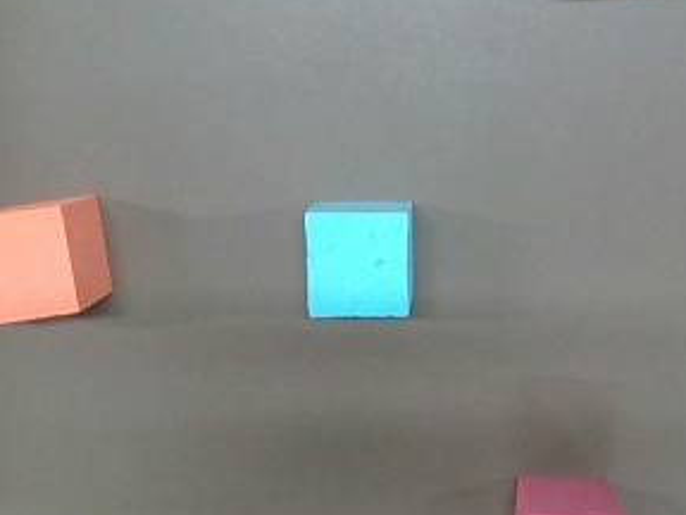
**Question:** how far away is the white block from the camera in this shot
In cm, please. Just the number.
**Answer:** Not in this picture.

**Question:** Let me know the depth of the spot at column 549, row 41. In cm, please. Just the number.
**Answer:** 54.9

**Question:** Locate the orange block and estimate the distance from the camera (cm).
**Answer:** column 34, row 263, 54.1 centimetres

